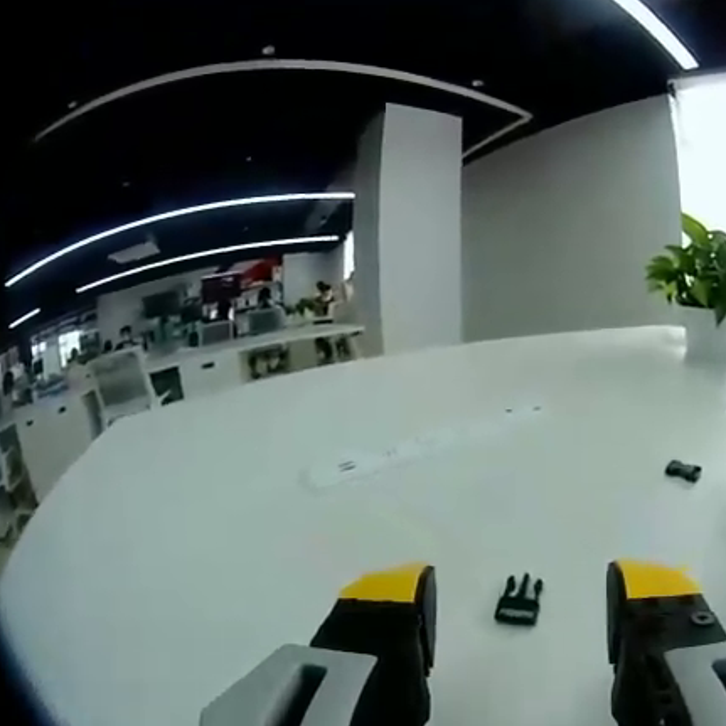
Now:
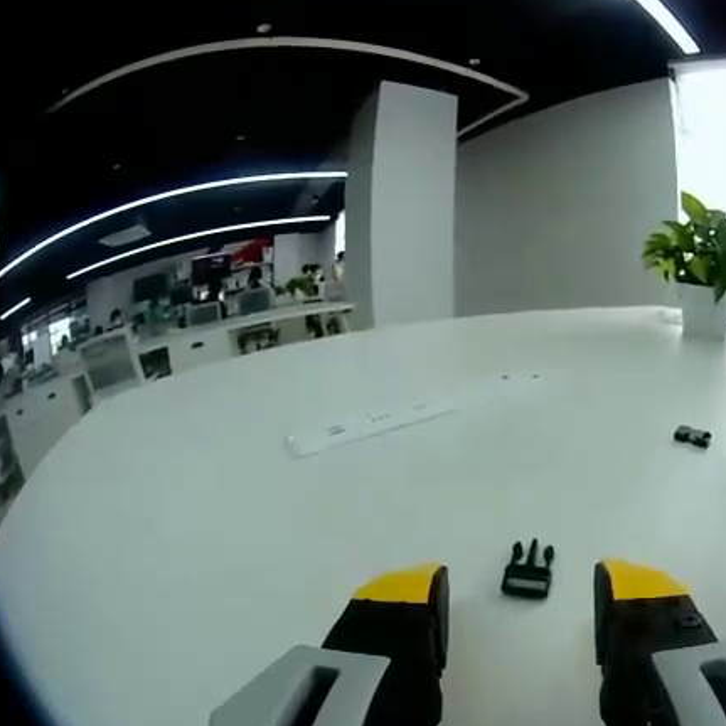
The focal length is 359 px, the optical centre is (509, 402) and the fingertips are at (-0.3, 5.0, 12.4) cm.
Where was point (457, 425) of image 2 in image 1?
[461, 459]
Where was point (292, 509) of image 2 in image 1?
[306, 541]
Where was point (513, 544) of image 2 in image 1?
[507, 578]
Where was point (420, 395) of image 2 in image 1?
[427, 427]
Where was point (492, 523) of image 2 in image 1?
[489, 556]
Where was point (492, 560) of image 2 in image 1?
[487, 592]
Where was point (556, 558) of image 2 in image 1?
[544, 590]
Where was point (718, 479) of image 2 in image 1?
[711, 509]
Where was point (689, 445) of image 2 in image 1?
[680, 479]
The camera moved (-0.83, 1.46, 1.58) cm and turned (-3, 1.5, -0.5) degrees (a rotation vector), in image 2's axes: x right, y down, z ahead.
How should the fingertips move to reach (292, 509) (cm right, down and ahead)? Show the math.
Match in image 1: (306, 541)
Lens distortion: too large to triangulate
Estimated depth ~ 17.6 cm
Right of the camera ~ -12.8 cm
Down from the camera ~ 6.3 cm
Offset = (right, down, depth) - fingertips = (-12.8, 6.3, 17.6) - (-0.3, 5.0, 12.4) = (-12.5, 1.3, 5.2) cm
Between the fingers? no
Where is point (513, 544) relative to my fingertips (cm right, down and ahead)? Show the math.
Match in image 1: (507, 578)
Lens distortion: significant, but it mostly cancels in the depth
Without the rotation = (507, 578) rotated by (3, -1.5, 0.5) degrees = (496, 555)
Parallax in x = 496 - 513 = -17 px
Pixels from centre = 496 - 509 = -13 px
Depth = (focal length * move right - pixels from centre * move ahead) / parallax = (359 * (-0.83) - (-13) * 1.58) / (-17) = (-297.97 - (-20.54)) / (-17) = -277.43 / (-17) = 16.3 cm
Right of the camera ~ 0.2 cm
Down from the camera ~ 6.8 cm
Offset = (right, down, depth) - fingertips = (0.2, 6.8, 16.3) - (-0.3, 5.0, 12.4) = (0.5, 1.8, 3.9) cm
Between the fingers? no
